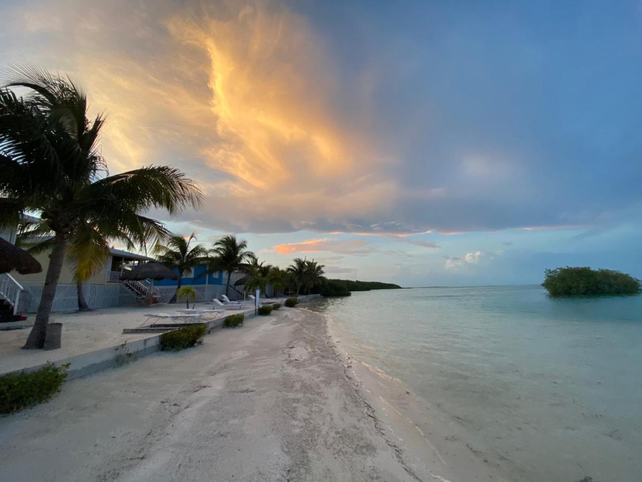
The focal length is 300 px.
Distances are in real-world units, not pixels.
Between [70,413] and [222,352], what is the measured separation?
404 centimetres

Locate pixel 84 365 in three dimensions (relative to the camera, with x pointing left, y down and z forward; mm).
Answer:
(4099, 2154, 5199)

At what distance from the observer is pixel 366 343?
39.8 feet

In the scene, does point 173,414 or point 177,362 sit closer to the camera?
point 173,414

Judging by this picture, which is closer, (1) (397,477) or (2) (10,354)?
(1) (397,477)

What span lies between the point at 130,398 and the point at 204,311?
684 cm

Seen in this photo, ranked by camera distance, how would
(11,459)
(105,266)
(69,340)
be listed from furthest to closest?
1. (105,266)
2. (69,340)
3. (11,459)

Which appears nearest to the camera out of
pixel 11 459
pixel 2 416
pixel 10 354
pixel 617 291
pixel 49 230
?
pixel 11 459

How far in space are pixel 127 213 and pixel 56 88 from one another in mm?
2875

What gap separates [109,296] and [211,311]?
8.35 metres

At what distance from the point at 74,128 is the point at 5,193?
1.96 metres

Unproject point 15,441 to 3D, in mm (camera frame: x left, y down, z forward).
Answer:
(3120, 2039, 3064)

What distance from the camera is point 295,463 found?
2.99 meters

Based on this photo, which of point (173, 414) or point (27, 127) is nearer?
point (173, 414)

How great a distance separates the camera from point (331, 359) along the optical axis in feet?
27.0

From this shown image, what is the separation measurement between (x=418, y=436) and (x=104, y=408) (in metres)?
4.26

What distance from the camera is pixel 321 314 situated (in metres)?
23.5

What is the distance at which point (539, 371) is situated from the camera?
8172 mm

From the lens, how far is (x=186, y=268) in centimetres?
2259

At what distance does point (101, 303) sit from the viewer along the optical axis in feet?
51.3

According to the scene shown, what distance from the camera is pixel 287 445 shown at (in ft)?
10.9

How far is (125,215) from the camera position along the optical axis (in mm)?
6844

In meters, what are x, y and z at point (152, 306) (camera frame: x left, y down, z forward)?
(9.86, 3.80, 17.55)
